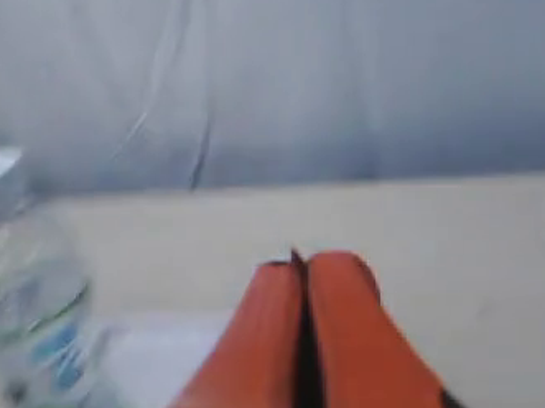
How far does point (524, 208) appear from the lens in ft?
2.316

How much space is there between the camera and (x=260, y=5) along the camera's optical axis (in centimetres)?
78.0

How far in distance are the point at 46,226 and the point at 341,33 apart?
38.9 centimetres

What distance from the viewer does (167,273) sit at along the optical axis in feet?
2.470

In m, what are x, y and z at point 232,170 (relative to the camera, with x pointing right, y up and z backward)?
(-0.044, 0.038, -0.911)

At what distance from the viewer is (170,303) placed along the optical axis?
713mm

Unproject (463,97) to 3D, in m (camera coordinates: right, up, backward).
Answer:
(0.184, 0.102, -0.770)

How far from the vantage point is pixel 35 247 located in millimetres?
474

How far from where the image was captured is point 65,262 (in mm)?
492

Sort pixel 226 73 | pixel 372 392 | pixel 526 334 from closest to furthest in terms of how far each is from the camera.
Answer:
pixel 372 392
pixel 526 334
pixel 226 73

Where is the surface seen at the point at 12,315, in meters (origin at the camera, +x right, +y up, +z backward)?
(-0.145, -0.061, -0.474)

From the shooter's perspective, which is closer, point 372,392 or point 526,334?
point 372,392

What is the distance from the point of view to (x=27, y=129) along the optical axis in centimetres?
96.8

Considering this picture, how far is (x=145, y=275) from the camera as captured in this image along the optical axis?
2.487ft

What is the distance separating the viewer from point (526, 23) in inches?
27.94

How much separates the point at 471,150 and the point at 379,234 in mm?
151

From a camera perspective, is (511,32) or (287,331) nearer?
(287,331)

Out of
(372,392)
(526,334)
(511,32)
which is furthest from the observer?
(511,32)

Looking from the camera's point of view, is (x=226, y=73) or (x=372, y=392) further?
(x=226, y=73)

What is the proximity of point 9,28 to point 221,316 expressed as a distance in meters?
0.435

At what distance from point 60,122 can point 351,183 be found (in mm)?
347

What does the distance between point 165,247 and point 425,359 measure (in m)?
0.302

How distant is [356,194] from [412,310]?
18.5 centimetres
